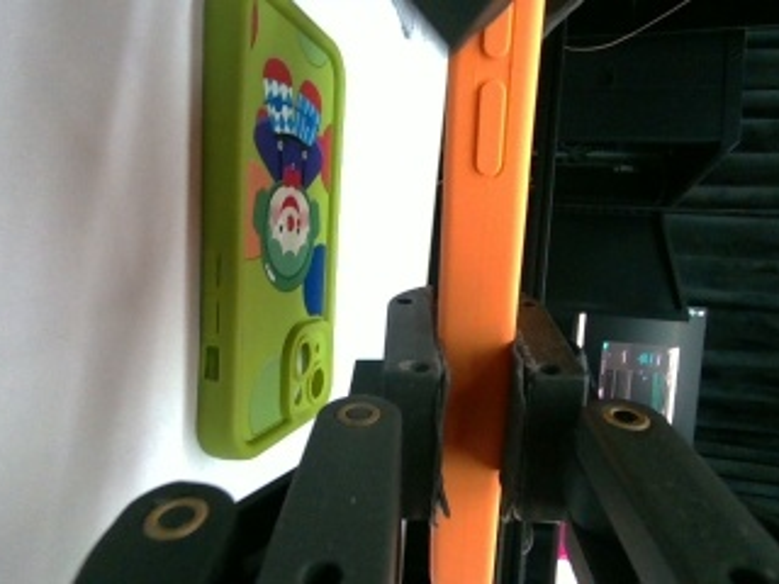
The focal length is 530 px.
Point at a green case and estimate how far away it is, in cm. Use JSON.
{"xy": [273, 71], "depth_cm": 16.9}
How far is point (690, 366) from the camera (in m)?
1.389
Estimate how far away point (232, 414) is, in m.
0.161
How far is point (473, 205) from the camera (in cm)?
7.9
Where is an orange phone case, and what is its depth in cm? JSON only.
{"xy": [492, 66], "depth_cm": 7.4}
